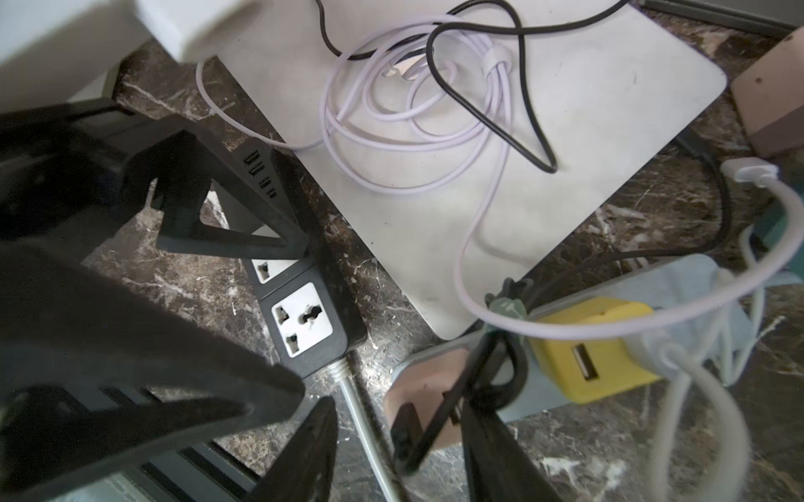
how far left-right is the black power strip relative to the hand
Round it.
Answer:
0.06 m left
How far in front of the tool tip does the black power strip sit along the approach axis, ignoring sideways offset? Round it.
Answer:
0.09 m
